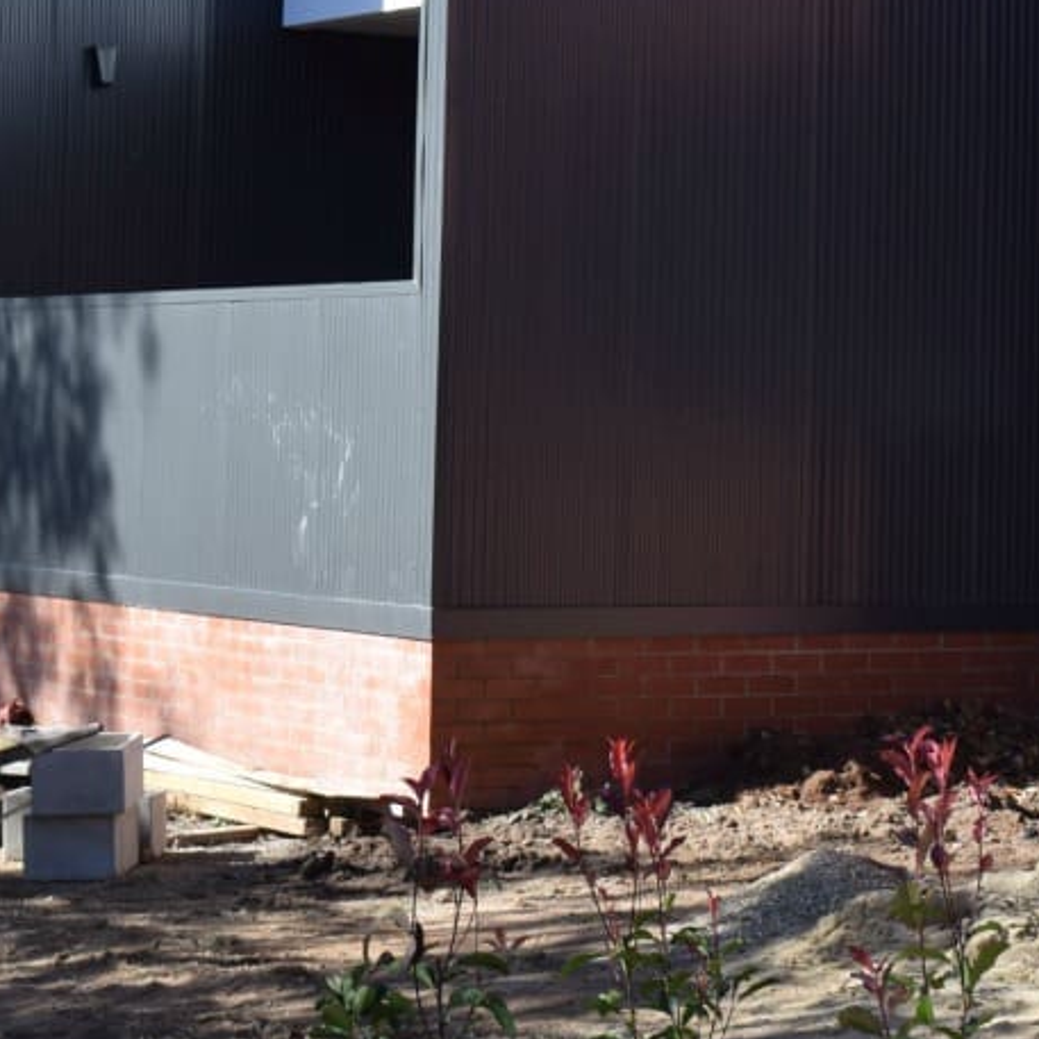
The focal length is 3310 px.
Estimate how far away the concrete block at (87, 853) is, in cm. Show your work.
Edges: (22, 850), (139, 846)
Real size ≈ 42.3 cm
Size in pixels = √((139 - 22)² + (850 - 846)²) = 117 px
Depth = focal length × real size / size in pixels = 3310 × 42.3 / 117 = 1196.7 cm
